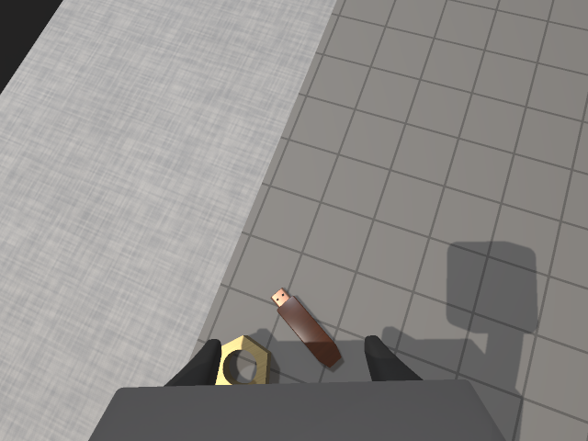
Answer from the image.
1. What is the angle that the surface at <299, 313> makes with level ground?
0 degrees
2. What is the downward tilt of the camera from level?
73 degrees
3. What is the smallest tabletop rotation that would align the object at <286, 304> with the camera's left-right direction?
49 degrees
